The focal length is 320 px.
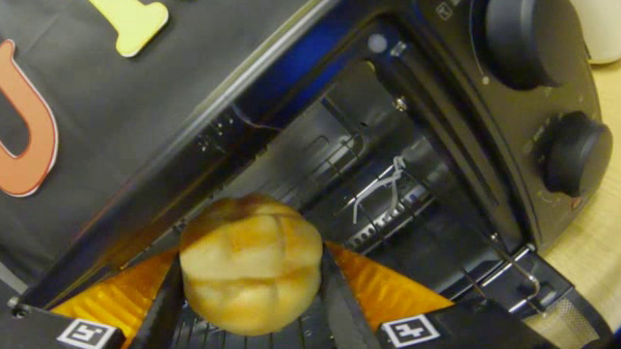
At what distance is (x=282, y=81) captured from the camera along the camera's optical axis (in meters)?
0.059

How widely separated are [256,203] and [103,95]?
0.423 metres

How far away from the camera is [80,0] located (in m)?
0.364

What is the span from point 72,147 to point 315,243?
48.7 cm

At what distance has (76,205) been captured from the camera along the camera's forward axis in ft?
1.457

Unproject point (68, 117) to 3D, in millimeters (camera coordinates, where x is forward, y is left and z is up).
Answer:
(407, 400, 99)

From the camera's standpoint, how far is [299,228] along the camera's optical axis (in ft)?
0.471

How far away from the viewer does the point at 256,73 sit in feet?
0.186

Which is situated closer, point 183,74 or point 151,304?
point 151,304

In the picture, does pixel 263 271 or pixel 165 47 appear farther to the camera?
pixel 165 47

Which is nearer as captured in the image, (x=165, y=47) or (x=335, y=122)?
(x=335, y=122)

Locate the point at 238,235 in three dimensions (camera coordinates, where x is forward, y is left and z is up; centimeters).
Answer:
(13.0, 2.9, -3.0)

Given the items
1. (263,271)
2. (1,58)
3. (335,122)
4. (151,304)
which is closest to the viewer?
(151,304)

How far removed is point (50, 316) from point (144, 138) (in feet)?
1.373

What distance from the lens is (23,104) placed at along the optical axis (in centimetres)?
39.0

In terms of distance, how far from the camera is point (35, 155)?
16.34 inches

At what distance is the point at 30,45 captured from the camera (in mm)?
367

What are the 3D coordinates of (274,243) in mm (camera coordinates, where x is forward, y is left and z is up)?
(130, 14, -33)

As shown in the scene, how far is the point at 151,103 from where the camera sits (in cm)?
41.3

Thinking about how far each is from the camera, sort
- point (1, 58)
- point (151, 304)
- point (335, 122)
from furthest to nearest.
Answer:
point (1, 58), point (335, 122), point (151, 304)

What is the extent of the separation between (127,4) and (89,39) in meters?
0.096

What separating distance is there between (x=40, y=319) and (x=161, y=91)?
16.78 inches

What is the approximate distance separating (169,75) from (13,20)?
42.4 cm
